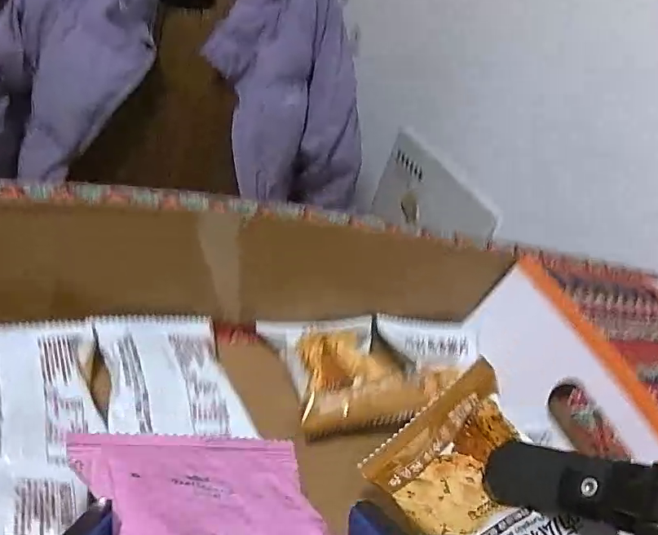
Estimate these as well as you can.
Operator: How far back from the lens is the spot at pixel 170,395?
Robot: 23.5 centimeters
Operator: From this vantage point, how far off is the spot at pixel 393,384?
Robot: 27.2 centimeters
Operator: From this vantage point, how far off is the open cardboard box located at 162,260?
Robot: 26.9 centimeters
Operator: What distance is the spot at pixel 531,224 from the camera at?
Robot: 101.2 centimeters
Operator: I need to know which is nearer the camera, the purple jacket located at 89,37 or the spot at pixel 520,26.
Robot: The purple jacket located at 89,37
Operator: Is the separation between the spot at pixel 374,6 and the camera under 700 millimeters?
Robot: No
